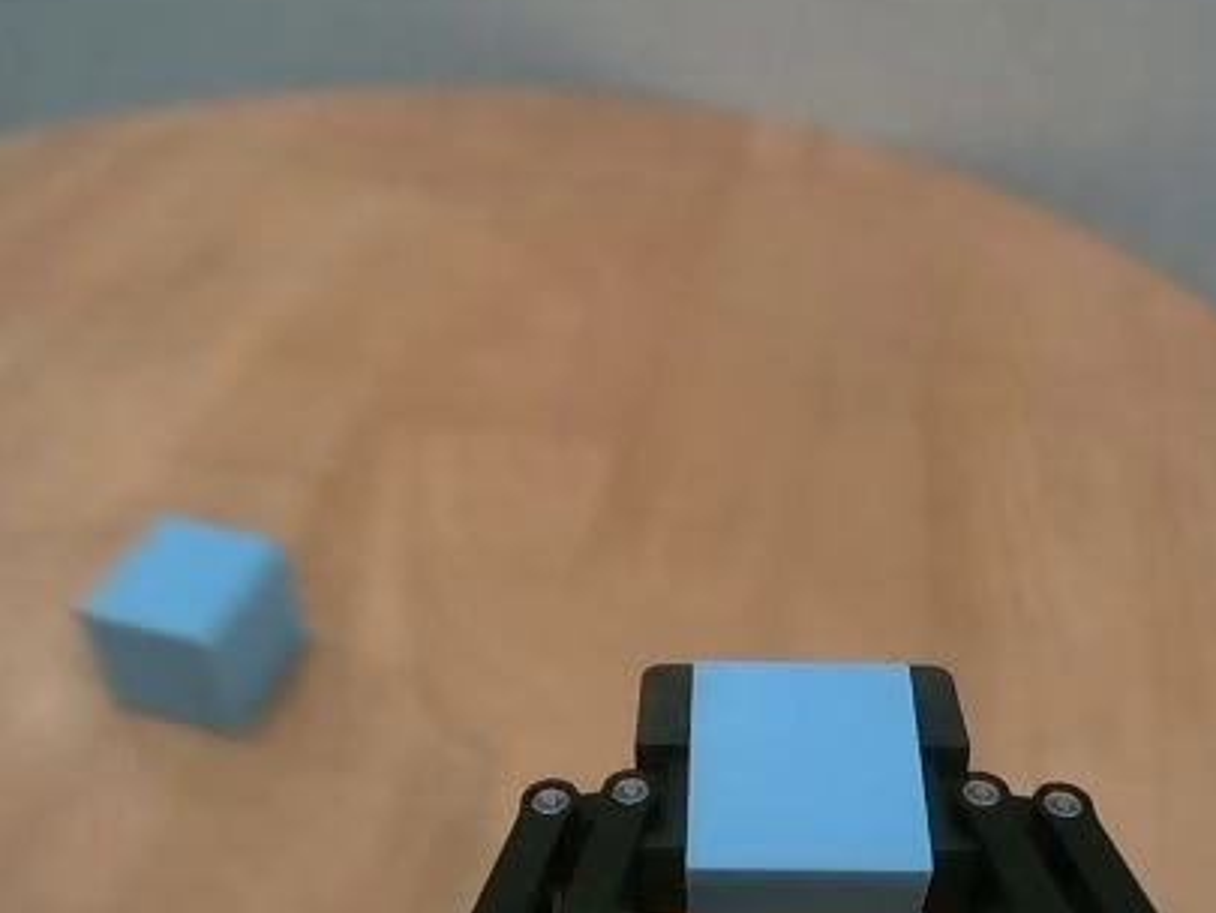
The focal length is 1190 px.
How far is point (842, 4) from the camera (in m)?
0.48
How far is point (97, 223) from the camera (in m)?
0.43
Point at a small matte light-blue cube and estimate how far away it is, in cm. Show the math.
Pixel: (193, 626)
Edge pixels: (89, 595), (302, 648)
Size in pixels = √((302 − 89)² + (648 − 595)²) = 219 px
True size ≈ 4.7 cm
Depth = focal length × true size / size in pixels = 1190 × 4.7 / 219 = 25.5 cm
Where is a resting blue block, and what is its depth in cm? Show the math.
Pixel: (809, 836)
Edge pixels: (692, 798), (923, 798)
Size in pixels = 923 − 692 = 231 px
True size ≈ 2.7 cm
Depth = focal length × true size / size in pixels = 1190 × 2.7 / 231 = 13.9 cm
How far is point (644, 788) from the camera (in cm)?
14.1
